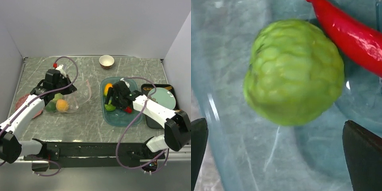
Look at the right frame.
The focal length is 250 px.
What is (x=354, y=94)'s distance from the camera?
0.21 meters

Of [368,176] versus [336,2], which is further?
[336,2]

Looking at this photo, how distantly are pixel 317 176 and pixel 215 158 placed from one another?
128 mm

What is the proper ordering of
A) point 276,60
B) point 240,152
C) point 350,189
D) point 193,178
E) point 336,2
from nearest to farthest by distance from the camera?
point 193,178, point 276,60, point 336,2, point 350,189, point 240,152

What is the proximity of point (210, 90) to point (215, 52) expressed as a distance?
45 mm

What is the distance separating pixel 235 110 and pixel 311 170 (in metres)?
0.10

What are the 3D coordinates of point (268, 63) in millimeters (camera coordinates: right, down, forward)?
(-11, -20, 152)

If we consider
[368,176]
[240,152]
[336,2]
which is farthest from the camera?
[240,152]

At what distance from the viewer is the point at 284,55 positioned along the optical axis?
150 mm

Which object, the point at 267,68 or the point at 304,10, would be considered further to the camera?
the point at 304,10

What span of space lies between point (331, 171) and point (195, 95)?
0.17m

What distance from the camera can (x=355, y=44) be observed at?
16.4 centimetres

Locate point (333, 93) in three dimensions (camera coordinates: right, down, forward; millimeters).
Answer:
(31, -1, 163)

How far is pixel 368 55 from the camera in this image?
0.529 feet

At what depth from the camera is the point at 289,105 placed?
0.15 meters

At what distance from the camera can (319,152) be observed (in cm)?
24.6

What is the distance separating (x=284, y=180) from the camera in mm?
275

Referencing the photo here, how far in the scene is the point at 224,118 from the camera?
0.27 m

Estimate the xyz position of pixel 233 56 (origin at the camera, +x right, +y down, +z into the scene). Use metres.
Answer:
(-0.052, -0.038, 0.241)

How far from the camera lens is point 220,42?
0.24 meters

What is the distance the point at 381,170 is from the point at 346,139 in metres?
0.05

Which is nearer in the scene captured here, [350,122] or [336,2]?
[350,122]

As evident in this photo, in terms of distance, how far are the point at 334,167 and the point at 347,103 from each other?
71 mm
